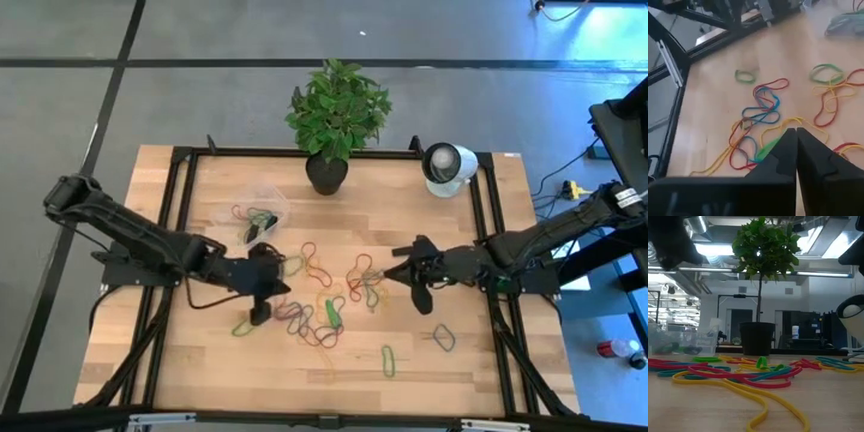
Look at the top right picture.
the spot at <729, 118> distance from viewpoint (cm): 41.3
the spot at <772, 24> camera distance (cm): 59.0
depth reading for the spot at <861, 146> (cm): 24.8
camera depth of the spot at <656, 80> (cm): 70.6
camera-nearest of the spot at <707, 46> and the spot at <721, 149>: spot at <721, 149>
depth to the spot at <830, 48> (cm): 40.4
